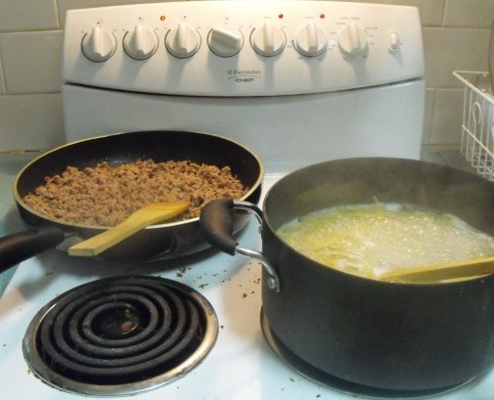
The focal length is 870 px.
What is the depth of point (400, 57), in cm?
127.3
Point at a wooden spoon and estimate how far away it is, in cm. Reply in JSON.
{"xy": [129, 227], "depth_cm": 100.9}
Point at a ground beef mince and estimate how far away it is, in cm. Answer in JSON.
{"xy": [131, 191], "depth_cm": 115.0}
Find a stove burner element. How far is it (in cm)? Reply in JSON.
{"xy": [119, 334], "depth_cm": 95.6}
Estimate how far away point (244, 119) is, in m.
1.284
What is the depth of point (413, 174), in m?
1.056
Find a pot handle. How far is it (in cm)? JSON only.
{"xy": [224, 233], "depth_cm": 90.2}
